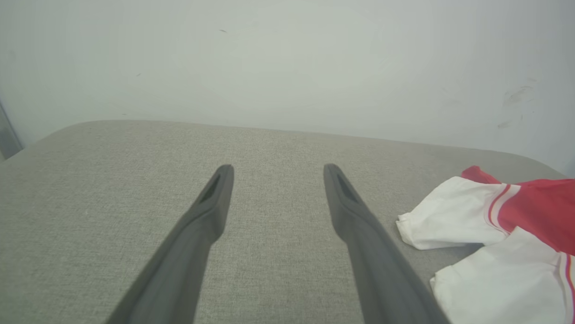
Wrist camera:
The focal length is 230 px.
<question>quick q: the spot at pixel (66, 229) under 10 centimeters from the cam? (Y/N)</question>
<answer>N</answer>
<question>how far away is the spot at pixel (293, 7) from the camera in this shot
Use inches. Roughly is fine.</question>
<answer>19 inches</answer>
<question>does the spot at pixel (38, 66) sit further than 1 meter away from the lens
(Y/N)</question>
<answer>N</answer>
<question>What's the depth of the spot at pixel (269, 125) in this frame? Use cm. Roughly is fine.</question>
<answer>64 centimeters</answer>
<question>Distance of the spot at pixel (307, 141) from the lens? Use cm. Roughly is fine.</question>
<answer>43 centimeters</answer>
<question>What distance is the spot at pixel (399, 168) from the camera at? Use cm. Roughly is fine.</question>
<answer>38 centimeters</answer>
